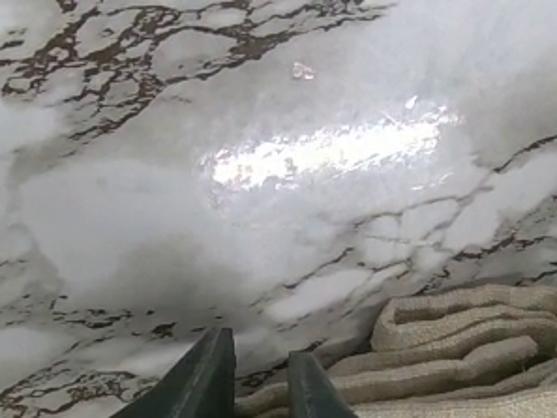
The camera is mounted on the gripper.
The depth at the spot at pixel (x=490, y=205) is 6.6in.
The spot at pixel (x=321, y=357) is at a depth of 6.7in.
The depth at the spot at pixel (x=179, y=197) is 5.7in.
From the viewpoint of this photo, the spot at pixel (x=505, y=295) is 6.7in away.
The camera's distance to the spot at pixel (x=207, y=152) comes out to 5.6in.
